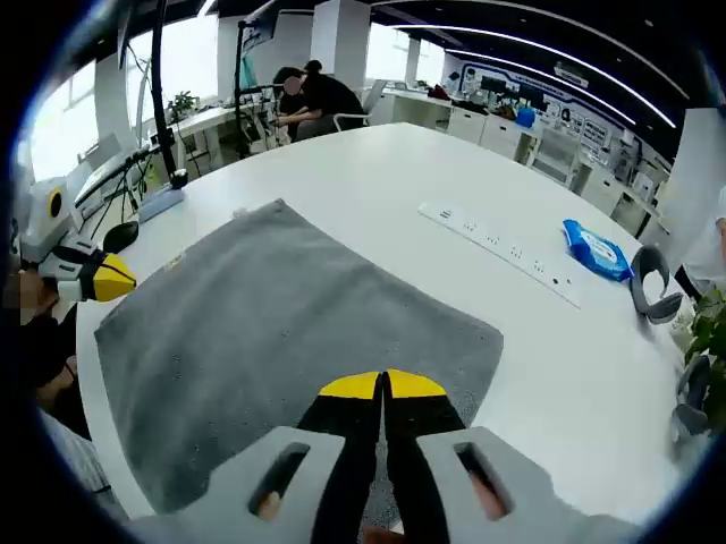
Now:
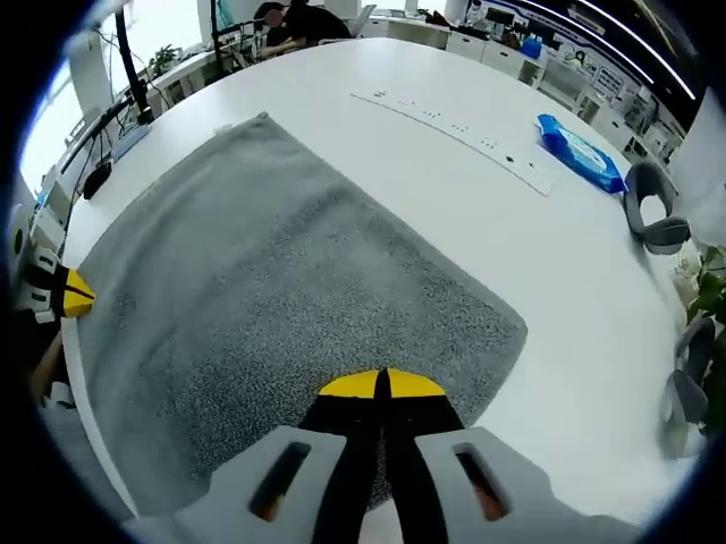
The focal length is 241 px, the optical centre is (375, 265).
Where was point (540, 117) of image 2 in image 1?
[565, 222]
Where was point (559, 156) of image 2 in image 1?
[583, 262]
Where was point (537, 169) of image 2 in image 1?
[571, 283]
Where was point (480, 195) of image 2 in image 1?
[543, 324]
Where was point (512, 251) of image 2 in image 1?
[566, 365]
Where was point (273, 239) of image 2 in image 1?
hidden
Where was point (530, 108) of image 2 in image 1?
[551, 207]
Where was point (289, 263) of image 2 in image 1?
hidden
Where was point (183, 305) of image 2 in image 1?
hidden
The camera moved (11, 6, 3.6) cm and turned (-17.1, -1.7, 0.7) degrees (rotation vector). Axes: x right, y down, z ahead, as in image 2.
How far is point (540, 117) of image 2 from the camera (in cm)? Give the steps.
Match in image 1: (565, 222)
Lens distortion: too large to triangulate
Estimated depth ≈ 28.2 cm
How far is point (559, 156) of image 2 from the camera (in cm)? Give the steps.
Match in image 1: (583, 262)
Lens distortion: too large to triangulate
Estimated depth ≈ 24.9 cm
